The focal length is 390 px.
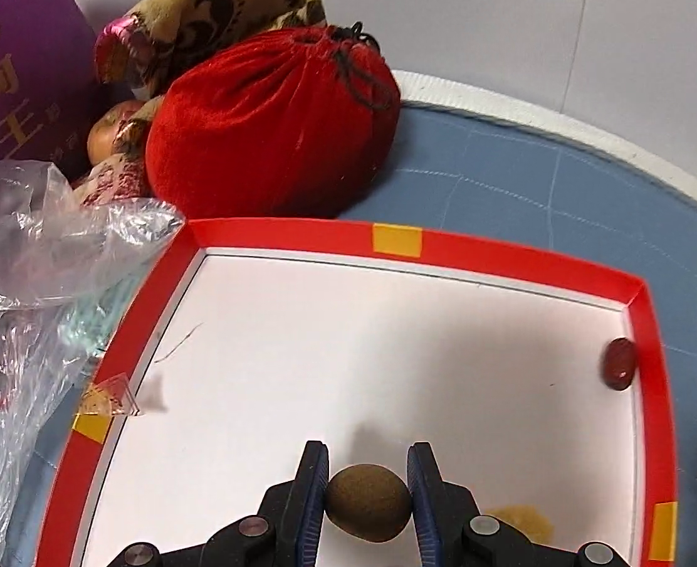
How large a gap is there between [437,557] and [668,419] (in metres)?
0.126

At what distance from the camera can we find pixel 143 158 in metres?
0.257

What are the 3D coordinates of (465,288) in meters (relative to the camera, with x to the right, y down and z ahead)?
(0.058, 0.002, 0.187)

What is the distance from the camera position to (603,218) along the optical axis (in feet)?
0.694

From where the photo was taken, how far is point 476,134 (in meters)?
0.266

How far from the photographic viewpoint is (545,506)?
0.120m

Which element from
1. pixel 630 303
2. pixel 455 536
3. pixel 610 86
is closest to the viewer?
pixel 455 536

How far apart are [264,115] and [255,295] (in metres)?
0.097

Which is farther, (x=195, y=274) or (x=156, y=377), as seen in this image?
(x=195, y=274)

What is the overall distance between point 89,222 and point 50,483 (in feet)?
0.510

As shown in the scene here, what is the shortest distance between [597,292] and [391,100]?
0.161 meters

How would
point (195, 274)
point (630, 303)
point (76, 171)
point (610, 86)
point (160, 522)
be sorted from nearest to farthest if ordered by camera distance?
point (160, 522) → point (630, 303) → point (195, 274) → point (610, 86) → point (76, 171)

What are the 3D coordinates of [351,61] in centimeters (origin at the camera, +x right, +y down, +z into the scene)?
(0.1, -12.8, 19.4)

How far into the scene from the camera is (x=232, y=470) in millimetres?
143

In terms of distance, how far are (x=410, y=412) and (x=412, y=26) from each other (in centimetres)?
32.4

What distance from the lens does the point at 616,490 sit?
0.117 metres

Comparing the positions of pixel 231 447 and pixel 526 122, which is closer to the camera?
pixel 231 447

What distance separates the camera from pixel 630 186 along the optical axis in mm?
230

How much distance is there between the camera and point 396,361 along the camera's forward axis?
0.168 meters

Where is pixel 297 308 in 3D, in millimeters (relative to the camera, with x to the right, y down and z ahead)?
(-25, 12, 191)

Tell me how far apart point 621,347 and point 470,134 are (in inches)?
7.42

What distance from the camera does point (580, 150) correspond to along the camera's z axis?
0.833 ft
